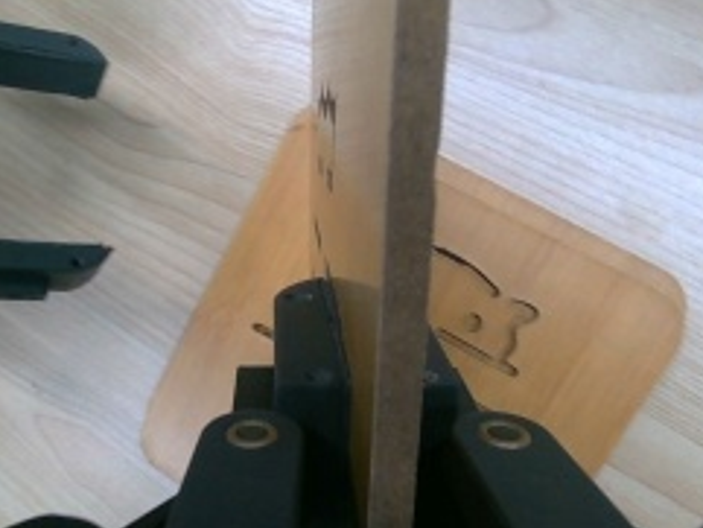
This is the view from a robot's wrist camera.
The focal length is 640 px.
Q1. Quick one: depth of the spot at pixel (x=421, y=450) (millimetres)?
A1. 76 mm

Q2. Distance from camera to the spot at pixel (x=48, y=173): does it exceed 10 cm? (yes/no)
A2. yes

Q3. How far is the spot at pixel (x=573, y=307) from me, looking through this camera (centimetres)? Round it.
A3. 20 cm

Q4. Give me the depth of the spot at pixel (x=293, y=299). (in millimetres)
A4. 112 mm

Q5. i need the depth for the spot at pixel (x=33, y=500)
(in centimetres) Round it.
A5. 25 cm

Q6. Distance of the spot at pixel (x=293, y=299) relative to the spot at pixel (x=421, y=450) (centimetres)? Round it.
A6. 4 cm

